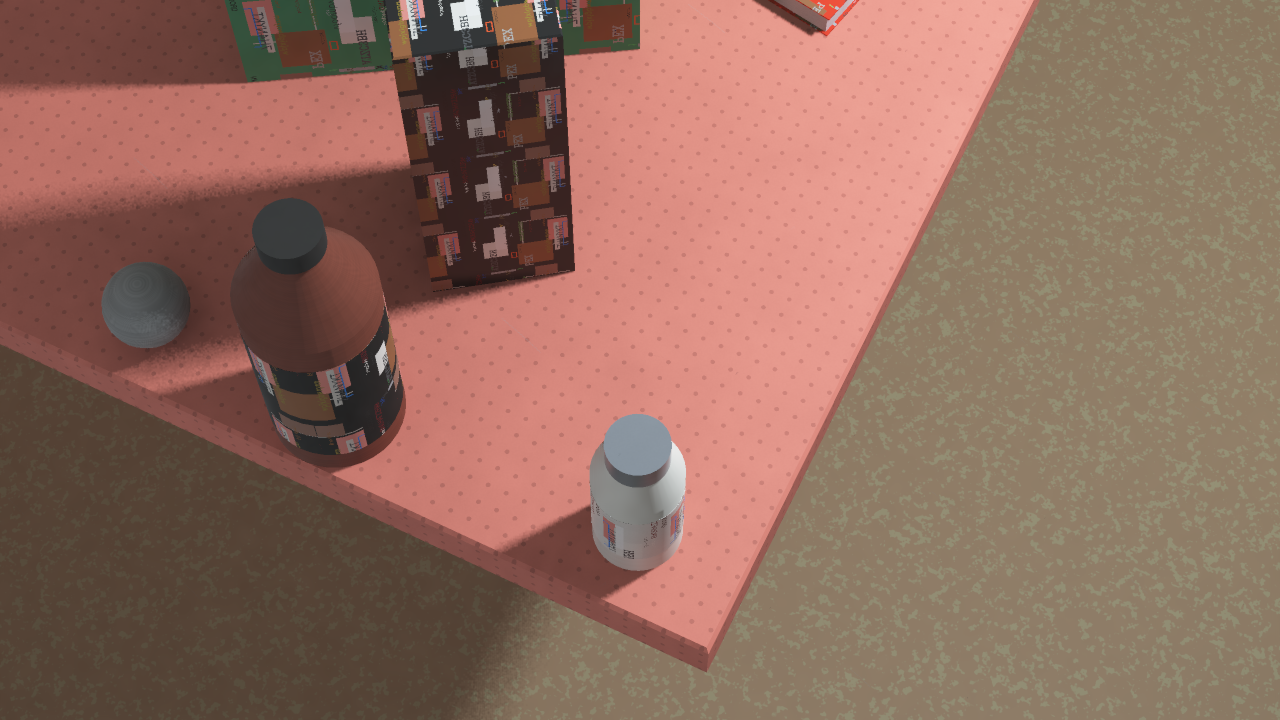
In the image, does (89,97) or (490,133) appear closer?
(490,133)

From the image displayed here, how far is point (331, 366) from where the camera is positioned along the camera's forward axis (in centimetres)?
91.6

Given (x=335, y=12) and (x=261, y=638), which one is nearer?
(x=335, y=12)

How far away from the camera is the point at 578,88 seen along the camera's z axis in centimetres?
111.0

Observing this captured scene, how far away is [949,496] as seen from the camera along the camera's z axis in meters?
1.674

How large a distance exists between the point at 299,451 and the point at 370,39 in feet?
0.760

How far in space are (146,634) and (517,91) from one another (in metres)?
0.851

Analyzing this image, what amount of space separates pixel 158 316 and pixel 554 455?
20.4 cm

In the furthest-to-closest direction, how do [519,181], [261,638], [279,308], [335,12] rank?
[261,638]
[335,12]
[519,181]
[279,308]

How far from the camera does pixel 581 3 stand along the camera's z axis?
1080mm

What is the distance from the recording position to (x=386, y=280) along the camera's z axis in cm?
105.5

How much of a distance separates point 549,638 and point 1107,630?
0.437 metres

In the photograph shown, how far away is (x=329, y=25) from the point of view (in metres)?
1.074

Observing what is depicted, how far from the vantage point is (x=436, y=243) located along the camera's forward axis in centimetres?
101.0

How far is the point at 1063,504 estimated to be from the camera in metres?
1.671

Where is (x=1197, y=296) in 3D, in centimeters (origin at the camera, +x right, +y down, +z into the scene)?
(47.4, -5.4, 176.0)

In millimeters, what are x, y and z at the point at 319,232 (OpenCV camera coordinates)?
(-135, -54, 870)
